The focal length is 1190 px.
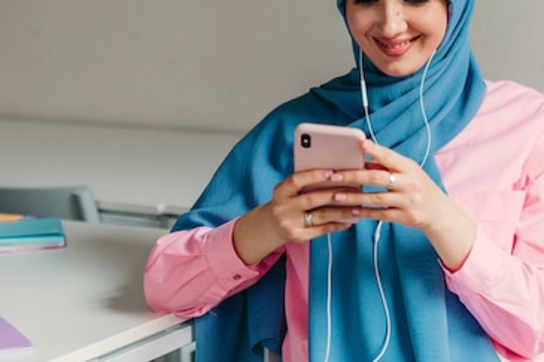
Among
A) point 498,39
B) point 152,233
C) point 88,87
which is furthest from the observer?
point 88,87

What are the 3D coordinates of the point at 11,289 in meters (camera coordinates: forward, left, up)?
(1.78, 0.39, -0.16)

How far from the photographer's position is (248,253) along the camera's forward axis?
1.64 m

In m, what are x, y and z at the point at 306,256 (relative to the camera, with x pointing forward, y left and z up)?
(1.72, -0.05, -0.11)

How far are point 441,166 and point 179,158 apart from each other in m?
1.30

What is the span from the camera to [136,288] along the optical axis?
1799 millimetres

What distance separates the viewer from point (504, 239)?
1626 millimetres

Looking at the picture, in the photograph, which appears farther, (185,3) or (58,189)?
(185,3)

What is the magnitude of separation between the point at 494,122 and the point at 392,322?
325 mm

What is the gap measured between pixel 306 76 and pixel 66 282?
143cm

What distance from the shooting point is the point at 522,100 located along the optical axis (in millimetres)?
1729

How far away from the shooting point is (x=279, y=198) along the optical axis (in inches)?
61.2

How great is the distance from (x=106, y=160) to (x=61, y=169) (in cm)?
14

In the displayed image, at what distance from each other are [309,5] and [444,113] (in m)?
1.42

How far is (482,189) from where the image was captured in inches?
65.0

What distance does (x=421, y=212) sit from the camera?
1464mm

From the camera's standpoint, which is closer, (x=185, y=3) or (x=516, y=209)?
(x=516, y=209)

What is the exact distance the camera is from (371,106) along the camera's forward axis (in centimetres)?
175

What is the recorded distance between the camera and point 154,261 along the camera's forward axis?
170 centimetres

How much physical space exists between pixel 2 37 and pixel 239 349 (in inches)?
85.0

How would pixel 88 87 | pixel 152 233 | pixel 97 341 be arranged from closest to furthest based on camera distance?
pixel 97 341 < pixel 152 233 < pixel 88 87

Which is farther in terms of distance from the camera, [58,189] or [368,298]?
[58,189]

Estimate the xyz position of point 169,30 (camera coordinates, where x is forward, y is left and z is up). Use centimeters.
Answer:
(334, 29, 42)
